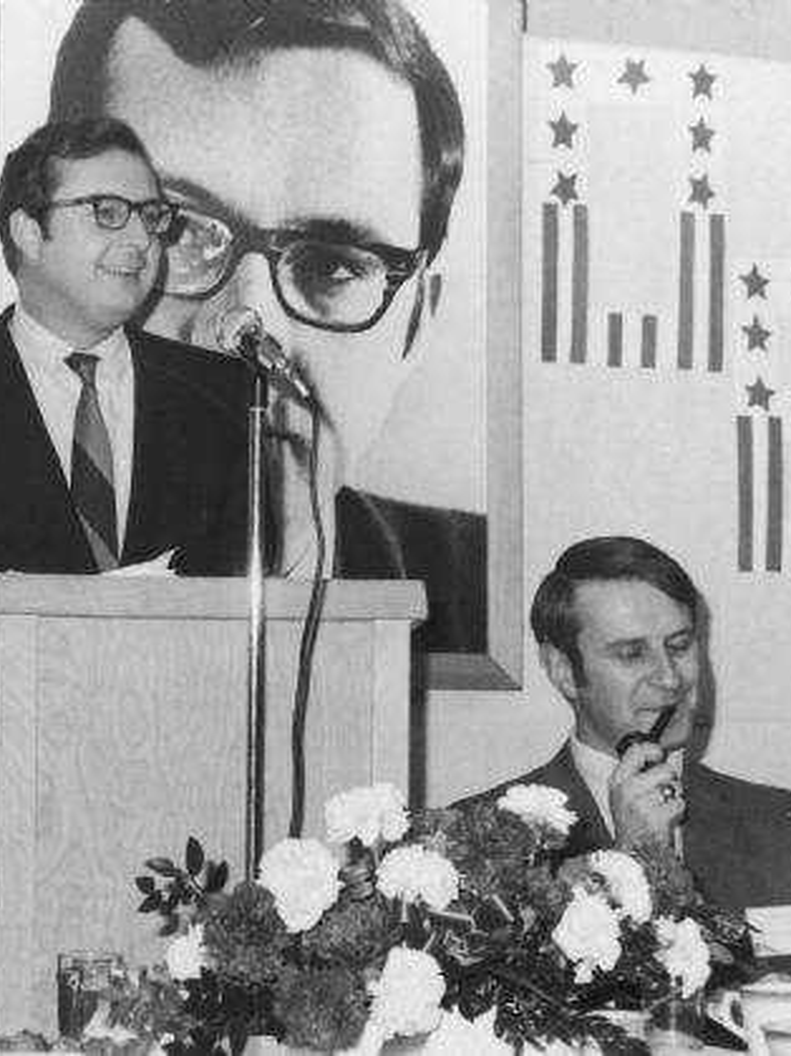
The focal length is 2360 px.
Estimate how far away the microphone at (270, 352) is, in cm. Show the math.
Edge pixels: (217, 326), (315, 398)
Physical size parallel to the image plane ~ 14.8 cm
Apparent size = sqrt((315 - 217)**2 + (398 - 326)**2) = 122 px
Depth = focal length * physical size / apparent size = 2360 * 14.8 / 122 = 286.3 cm
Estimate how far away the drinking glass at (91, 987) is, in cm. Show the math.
Edge pixels: (77, 950), (77, 1039)
Physical size parallel to the image plane ~ 8.9 cm
Apparent size = 1039 - 950 = 89 px
Depth = focal length * physical size / apparent size = 2360 * 8.9 / 89 = 236.0 cm
